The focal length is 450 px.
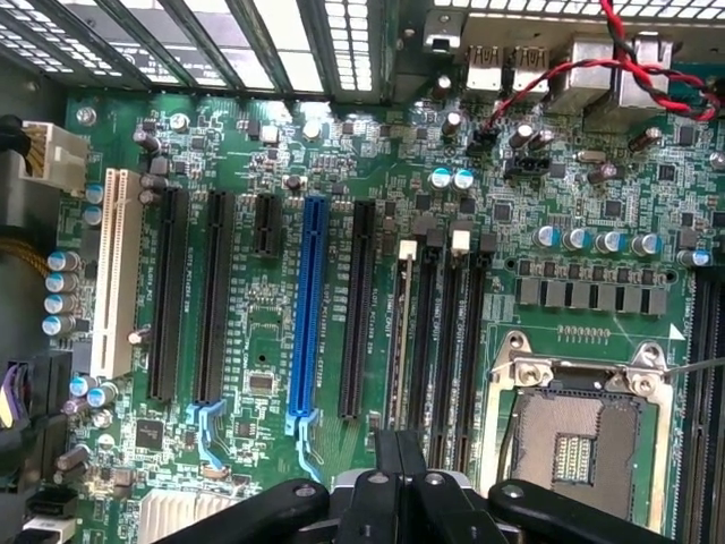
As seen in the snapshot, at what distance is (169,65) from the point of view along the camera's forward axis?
0.556ft

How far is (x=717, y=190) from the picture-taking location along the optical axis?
7.28 inches

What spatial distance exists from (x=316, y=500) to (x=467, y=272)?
12.2cm

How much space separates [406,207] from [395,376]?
7.2 cm

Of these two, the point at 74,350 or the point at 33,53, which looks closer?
the point at 33,53

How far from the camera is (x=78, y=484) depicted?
0.642 ft

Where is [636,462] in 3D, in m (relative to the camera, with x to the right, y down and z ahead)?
(0.115, 0.078, 0.186)

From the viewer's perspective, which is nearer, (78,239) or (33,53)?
(33,53)

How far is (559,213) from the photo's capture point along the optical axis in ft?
0.62

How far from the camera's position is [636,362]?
0.19m

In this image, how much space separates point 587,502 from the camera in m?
0.18

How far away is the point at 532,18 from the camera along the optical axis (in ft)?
0.50

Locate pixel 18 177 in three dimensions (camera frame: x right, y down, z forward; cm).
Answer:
(-14.2, -4.1, 18.2)

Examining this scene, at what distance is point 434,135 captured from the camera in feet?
0.62

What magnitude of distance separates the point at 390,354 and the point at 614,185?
119 mm

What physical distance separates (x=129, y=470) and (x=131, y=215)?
0.11m

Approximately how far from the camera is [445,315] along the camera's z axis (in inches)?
7.39

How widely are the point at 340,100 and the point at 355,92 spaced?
0.037 ft

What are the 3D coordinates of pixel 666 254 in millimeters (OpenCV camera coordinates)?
(128, -10, 186)

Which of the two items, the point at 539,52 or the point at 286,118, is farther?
the point at 286,118

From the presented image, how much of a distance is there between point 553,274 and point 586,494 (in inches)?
3.68
